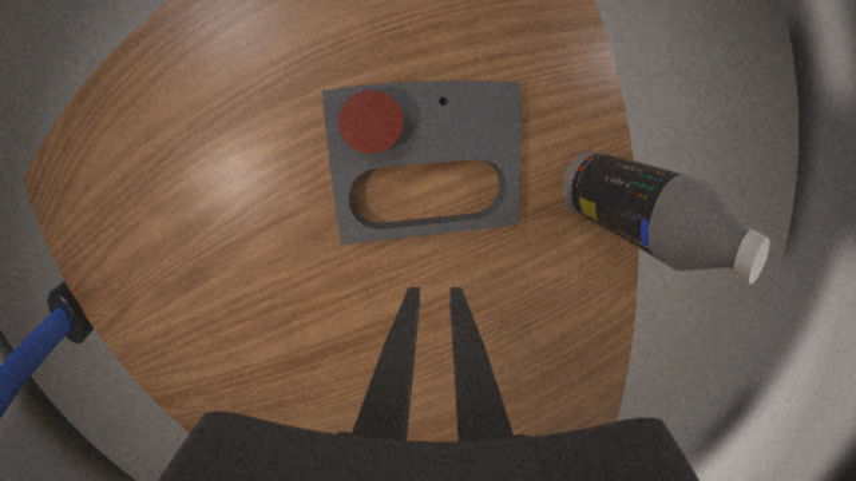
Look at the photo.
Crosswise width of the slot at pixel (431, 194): 5.0 centimeters
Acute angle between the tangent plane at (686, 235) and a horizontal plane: 62°
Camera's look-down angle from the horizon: 66°
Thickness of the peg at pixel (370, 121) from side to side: 4.4 centimeters
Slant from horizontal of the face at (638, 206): 90°
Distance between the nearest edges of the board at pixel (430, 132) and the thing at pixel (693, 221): 5.6 centimeters
